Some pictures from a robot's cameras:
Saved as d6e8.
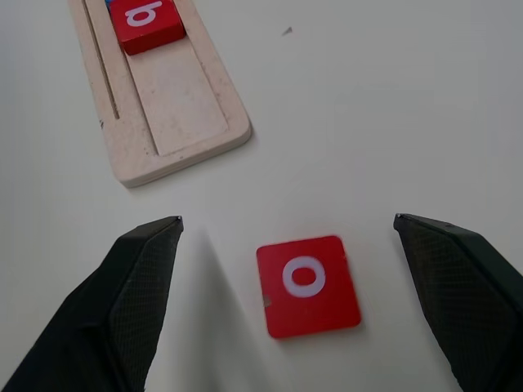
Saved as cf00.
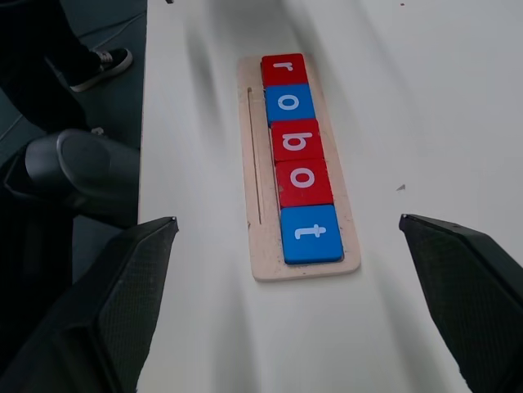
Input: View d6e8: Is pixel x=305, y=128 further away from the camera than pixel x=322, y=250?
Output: Yes.
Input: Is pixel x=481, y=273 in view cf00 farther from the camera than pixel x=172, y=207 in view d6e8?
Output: No.
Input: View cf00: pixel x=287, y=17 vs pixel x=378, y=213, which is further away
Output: pixel x=287, y=17
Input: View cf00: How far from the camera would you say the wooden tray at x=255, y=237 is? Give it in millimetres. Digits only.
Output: 191
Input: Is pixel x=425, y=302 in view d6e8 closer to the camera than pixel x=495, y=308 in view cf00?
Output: No.
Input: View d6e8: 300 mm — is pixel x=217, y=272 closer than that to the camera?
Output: Yes.
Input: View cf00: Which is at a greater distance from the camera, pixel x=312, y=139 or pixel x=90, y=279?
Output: pixel x=312, y=139
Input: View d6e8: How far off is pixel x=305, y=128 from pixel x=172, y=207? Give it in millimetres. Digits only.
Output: 70
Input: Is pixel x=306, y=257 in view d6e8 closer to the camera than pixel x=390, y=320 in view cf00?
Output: Yes.
